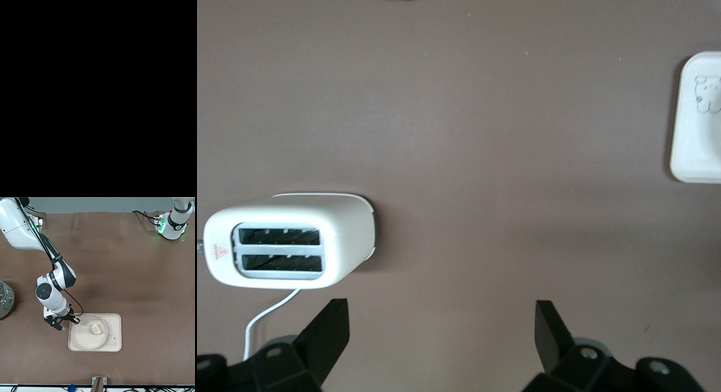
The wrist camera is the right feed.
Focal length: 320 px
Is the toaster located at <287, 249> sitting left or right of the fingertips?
Left.

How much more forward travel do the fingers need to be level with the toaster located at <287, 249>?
30.9 centimetres.

